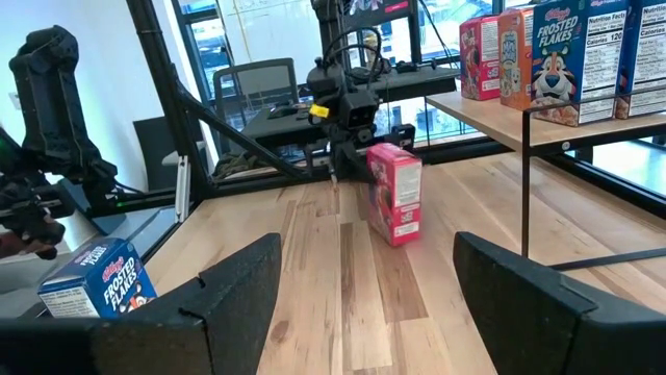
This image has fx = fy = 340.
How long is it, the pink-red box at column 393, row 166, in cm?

Around 13.5 centimeters, longest side.

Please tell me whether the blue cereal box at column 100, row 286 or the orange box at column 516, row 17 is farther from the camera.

The farther one is the orange box.

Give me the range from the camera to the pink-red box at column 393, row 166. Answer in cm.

Estimated at 42.3 centimeters.

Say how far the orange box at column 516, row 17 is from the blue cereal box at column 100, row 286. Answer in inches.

My estimate is 21.0 inches.

